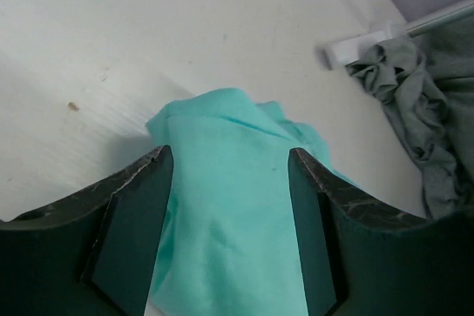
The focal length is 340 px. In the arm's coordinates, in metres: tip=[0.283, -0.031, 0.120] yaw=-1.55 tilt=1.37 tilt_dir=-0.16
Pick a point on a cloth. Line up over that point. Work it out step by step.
Cloth: at (227, 265)
Where the gripper would land: (177, 172)
Offset right in the picture ≈ 0.031 m
Offset up in the picture ≈ -0.045 m
Picture right, in the arm's axes = (cos(yaw), sin(yaw)) = (cos(-1.55), sin(-1.55)) = (0.021, -1.000)
Picture up, in the arm's axes = (-sin(yaw), cos(yaw)) = (1.000, 0.021)
Move = offset right × picture right + offset up × picture up = 0.031 × (0.021, -1.000) + (-0.045) × (1.000, 0.021) = (-0.044, -0.032) m
Target = tip + move = (0.283, -0.031) + (-0.044, -0.032) = (0.239, -0.063) m
Length of the move = √((-0.044)² + (-0.032)²) = 0.054 m
Lined up before moving (within 0.02 m)? 0.054 ≥ 0.02, so no
